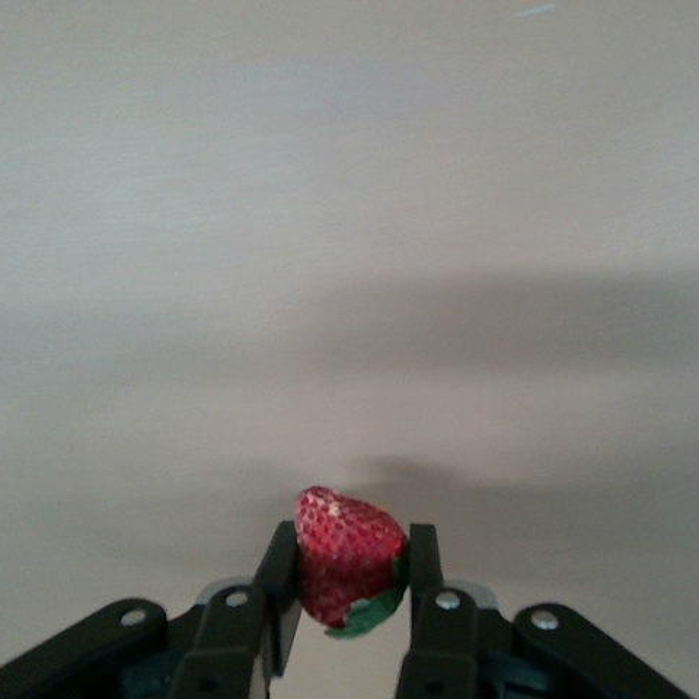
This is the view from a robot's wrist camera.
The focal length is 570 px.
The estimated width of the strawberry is 0.027 m.
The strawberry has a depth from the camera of 0.136 m.
